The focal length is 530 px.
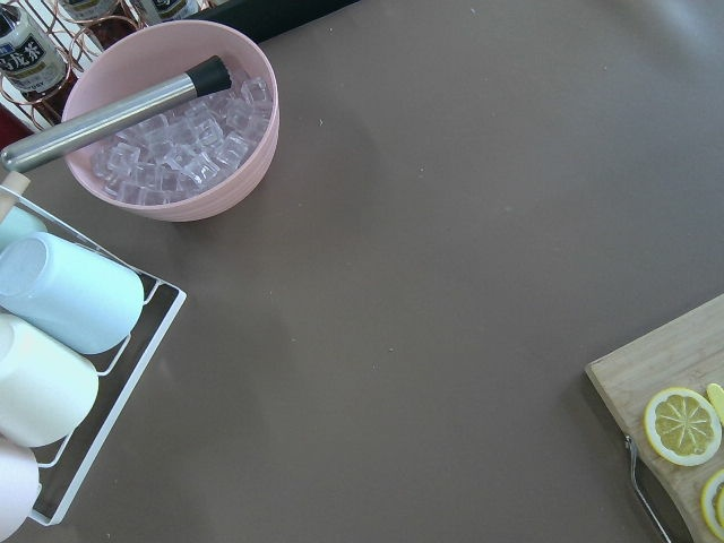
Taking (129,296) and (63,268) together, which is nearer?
(63,268)

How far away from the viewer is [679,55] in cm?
54.8

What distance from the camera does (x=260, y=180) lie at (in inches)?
19.93

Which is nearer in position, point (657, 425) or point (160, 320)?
point (657, 425)

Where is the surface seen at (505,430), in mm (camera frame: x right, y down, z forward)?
(120, 131, 443)

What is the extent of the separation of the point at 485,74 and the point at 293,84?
0.686 ft

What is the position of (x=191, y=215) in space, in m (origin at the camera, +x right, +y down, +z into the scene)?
(-0.154, -0.053, 0.474)

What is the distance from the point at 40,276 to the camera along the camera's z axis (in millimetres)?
347

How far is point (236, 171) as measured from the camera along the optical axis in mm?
441

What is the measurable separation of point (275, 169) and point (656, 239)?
376mm

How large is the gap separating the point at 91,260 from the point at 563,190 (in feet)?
1.372

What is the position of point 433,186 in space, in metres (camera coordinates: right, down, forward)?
(0.071, -0.088, 0.525)

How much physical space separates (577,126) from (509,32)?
0.450 ft

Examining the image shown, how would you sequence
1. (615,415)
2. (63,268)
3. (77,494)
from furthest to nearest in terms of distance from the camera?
(77,494) → (615,415) → (63,268)

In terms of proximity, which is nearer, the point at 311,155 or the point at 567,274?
the point at 567,274

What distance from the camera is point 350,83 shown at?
0.575 metres

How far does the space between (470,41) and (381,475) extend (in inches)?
18.05

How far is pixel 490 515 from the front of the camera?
16.63 inches

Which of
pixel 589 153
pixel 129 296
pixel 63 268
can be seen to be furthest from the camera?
pixel 589 153

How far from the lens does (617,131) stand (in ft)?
1.724

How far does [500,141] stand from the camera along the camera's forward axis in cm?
53.4

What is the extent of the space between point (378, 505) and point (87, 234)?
39.2 centimetres

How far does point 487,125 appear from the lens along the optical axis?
0.542 meters
